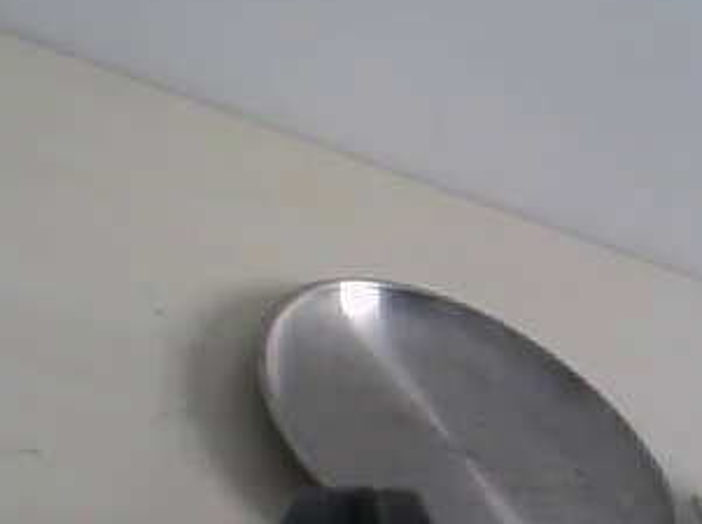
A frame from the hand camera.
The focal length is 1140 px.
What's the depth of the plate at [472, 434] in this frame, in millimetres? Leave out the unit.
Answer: 506
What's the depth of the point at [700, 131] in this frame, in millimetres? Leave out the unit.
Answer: 734
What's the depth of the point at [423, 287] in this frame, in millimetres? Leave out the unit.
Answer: 613
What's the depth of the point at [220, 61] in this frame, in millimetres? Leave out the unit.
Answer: 675
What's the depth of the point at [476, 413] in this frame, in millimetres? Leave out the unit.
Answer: 520
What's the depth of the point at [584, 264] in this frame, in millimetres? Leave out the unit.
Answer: 738
